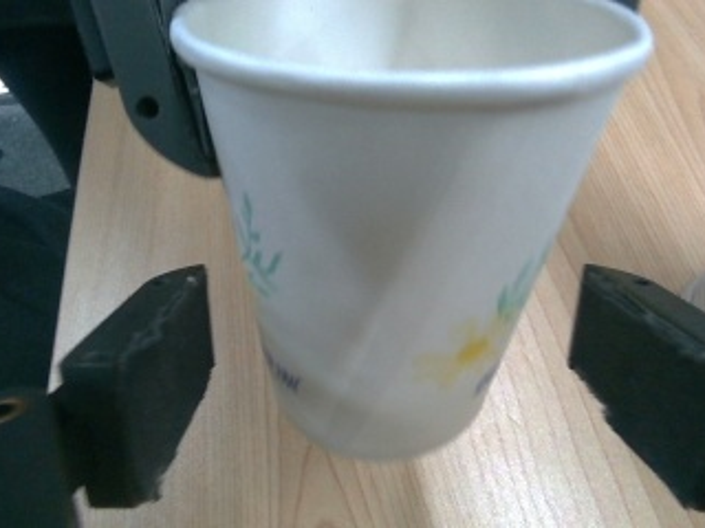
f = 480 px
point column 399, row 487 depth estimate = 16.6 centimeters
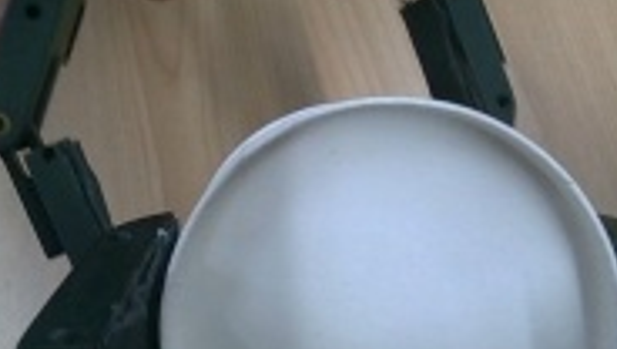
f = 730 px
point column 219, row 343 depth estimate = 8.6 centimeters
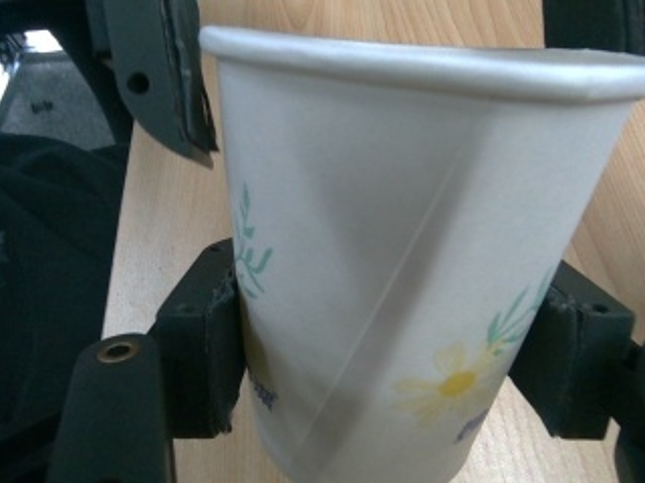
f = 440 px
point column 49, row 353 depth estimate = 22.8 centimeters
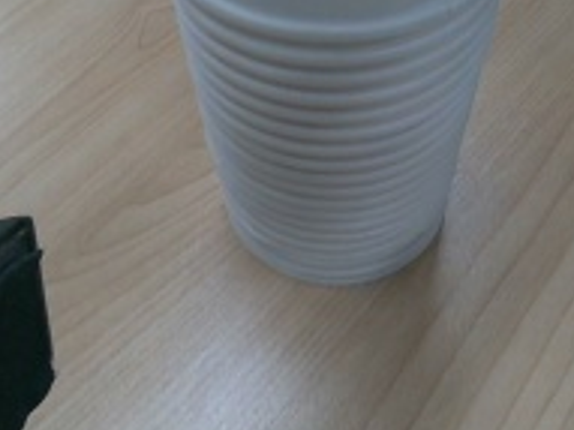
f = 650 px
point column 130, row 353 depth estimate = 18.9 centimeters
